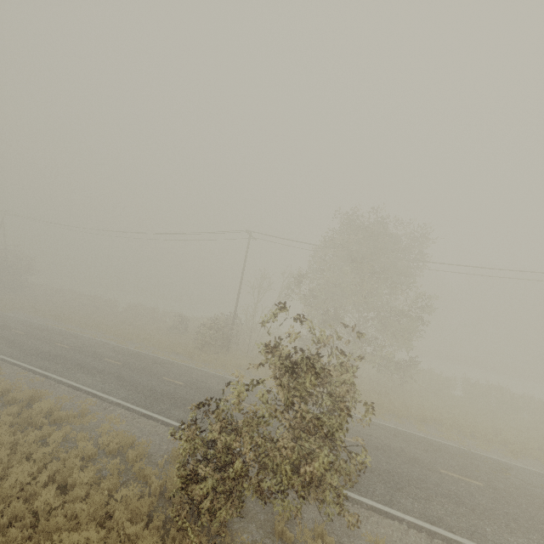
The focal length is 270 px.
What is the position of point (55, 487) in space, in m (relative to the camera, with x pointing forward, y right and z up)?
(7.82, -6.22, -6.19)

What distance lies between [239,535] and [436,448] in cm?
1112

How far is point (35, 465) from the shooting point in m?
8.45

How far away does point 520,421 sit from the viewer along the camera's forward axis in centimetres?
1898

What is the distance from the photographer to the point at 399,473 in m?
10.9

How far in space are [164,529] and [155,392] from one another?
26.7 feet

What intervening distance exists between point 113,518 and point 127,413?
5.87 meters

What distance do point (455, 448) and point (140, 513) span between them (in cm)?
1475

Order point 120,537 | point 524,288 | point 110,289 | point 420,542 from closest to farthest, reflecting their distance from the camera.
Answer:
point 120,537, point 420,542, point 524,288, point 110,289

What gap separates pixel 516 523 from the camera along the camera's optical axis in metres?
9.14

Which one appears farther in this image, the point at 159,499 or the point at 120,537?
the point at 159,499

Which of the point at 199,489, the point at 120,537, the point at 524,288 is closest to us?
the point at 199,489

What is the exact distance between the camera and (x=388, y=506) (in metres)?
9.09

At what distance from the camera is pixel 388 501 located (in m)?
9.27

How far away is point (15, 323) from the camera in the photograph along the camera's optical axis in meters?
23.9

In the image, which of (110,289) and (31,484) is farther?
(110,289)

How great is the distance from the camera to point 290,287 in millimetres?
22891

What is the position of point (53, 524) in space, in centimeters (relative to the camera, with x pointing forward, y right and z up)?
(641, -516, -596)

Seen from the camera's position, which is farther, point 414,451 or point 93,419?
point 414,451

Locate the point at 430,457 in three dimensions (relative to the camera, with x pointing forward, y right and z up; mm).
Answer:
(12453, 7258, -8503)

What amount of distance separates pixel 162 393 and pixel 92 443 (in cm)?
514
